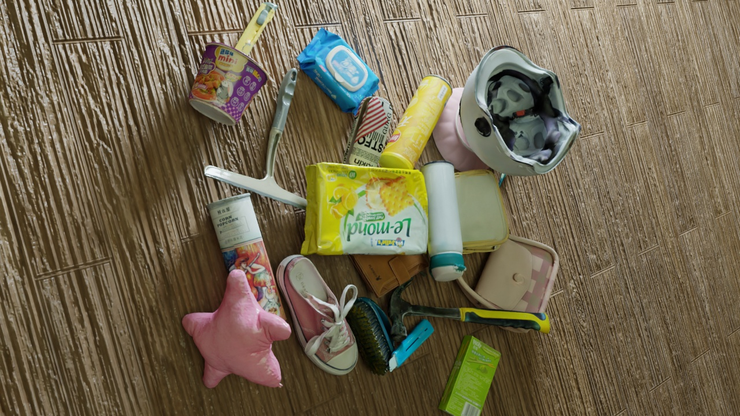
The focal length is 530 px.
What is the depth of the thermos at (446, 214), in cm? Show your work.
Edges: (435, 161), (449, 281)
Physical span across the line of sight ≈ 22.9 cm
Apparent span = sqrt((449 - 435)^2 + (281 - 161)^2) = 121 px
Distance = focal length * physical span / apparent span = 530 * 22.9 / 121 = 100.3 cm
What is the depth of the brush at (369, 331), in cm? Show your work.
Edges: (358, 297), (386, 372)
Physical span across the line of sight ≈ 14.5 cm
Apparent span = sqrt((386 - 358)^2 + (372 - 297)^2) = 80 px
Distance = focal length * physical span / apparent span = 530 * 14.5 / 80 = 96.1 cm
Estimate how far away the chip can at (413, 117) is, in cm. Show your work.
Edges: (441, 77), (393, 168)
Physical span across the line of sight ≈ 20.4 cm
Apparent span = sqrt((441 - 393)^2 + (168 - 77)^2) = 103 px
Distance = focal length * physical span / apparent span = 530 * 20.4 / 103 = 105.0 cm
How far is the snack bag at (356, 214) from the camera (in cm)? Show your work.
Edges: (305, 209), (427, 209)
Physical span across the line of sight ≈ 21.7 cm
Apparent span = 427 - 305 = 122 px
Distance = focal length * physical span / apparent span = 530 * 21.7 / 122 = 94.3 cm
